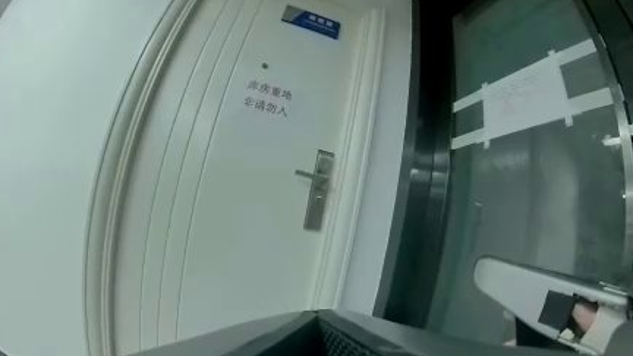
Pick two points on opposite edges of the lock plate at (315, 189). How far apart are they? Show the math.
True size ~ 33.1 cm
Opposite edges: (303, 227), (318, 150)
Apparent size = sqrt((318 - 303)**2 + (227 - 150)**2) = 78 px
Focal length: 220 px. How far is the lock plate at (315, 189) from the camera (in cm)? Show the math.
Depth = focal length * true size / apparent size = 220 * 33.1 / 78 = 93.4 cm
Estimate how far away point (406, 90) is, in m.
0.993
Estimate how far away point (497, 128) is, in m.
0.651
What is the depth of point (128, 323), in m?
0.715
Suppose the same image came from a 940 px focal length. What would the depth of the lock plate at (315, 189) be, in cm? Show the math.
Depth = focal length * true size / apparent size = 940 * 33.1 / 78 = 398.9 cm
